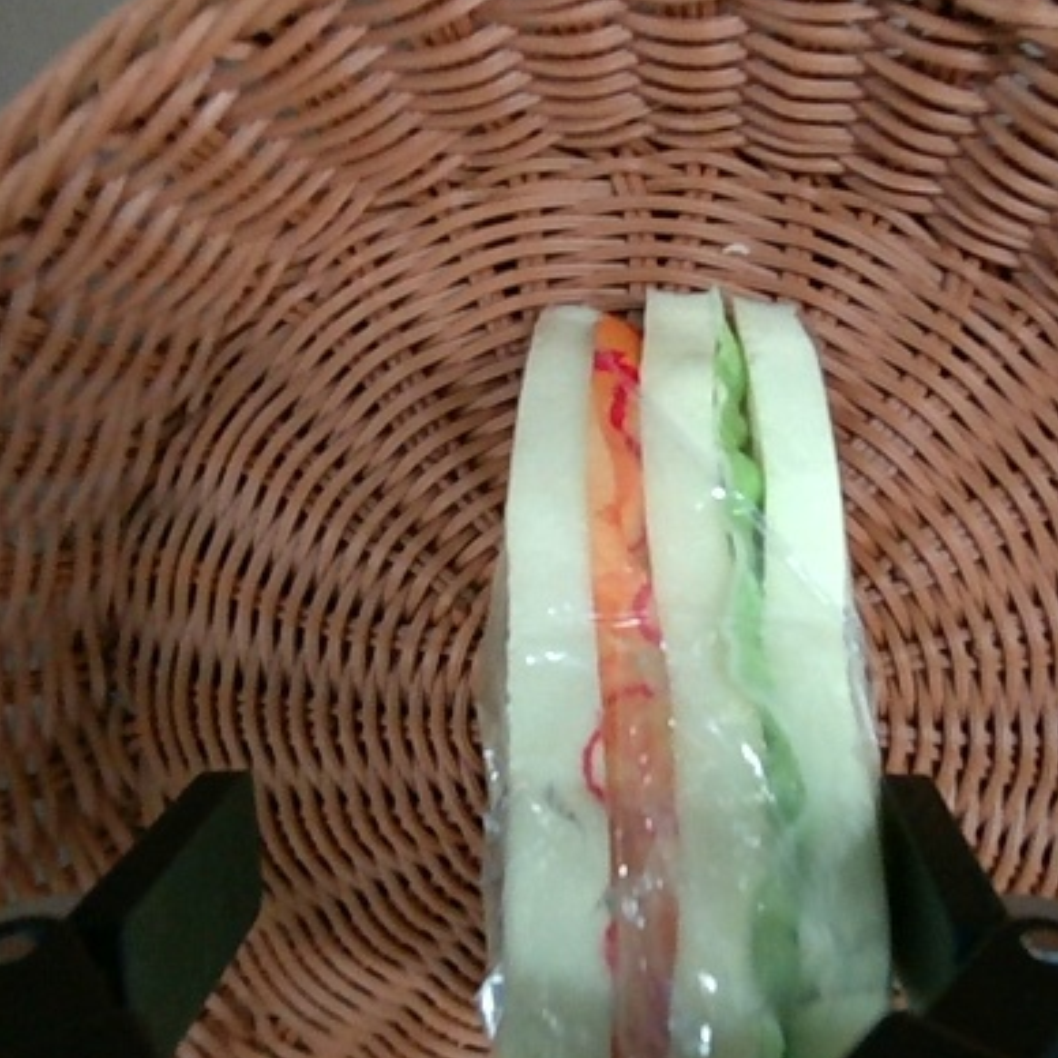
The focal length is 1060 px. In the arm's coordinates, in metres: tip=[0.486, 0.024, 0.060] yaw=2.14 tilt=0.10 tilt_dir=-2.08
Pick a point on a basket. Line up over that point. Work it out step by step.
Basket: at (265, 331)
Spot straight below the gripper: (575, 794)
Offset right in the picture ~ -0.065 m
Offset up in the picture ~ 0.074 m
Picture right, in the arm's axes = (cos(yaw), sin(yaw)) = (cos(2.14), sin(2.14)) = (-0.539, 0.842)
Picture up, in the arm's axes = (-sin(yaw), cos(yaw)) = (-0.842, -0.539)
Move = offset right * picture right + offset up * picture up = -0.065 * (-0.539, 0.842) + 0.074 * (-0.842, -0.539) = (-0.027, -0.095) m
Target = tip + move = (0.486, 0.024) + (-0.027, -0.095) = (0.459, -0.071) m
Length of the move = sqrt((-0.027)**2 + (-0.095)**2) = 0.099 m
Lined up to begin with (within 0.02 m)? 0.099 >= 0.02, so no
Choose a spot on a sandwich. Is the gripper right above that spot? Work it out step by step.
Sandwich: at (688, 688)
Spot straight below the gripper: (575, 794)
Offset right in the picture ~ 0.018 m
Offset up in the picture ~ 0.022 m
Picture right, in the arm's axes = (cos(yaw), sin(yaw)) = (cos(2.14), sin(2.14)) = (-0.539, 0.842)
Picture up, in the arm's axes = (-sin(yaw), cos(yaw)) = (-0.842, -0.539)
Move = offset right * picture right + offset up * picture up = 0.018 * (-0.539, 0.842) + 0.022 * (-0.842, -0.539) = (-0.028, 0.003) m
Target = tip + move = (0.486, 0.024) + (-0.028, 0.003) = (0.458, 0.027) m
Length of the move = sqrt((-0.028)**2 + 0.003**2) = 0.028 m
Lined up (within 0.02 m)? 0.028 >= 0.02, so no
